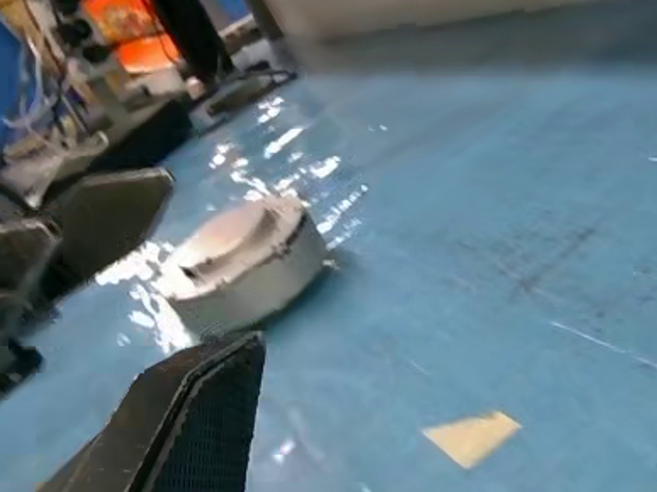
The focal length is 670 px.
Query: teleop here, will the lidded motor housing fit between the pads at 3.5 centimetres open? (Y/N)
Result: N
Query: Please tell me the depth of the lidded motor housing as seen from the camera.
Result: Around 34.6 centimetres
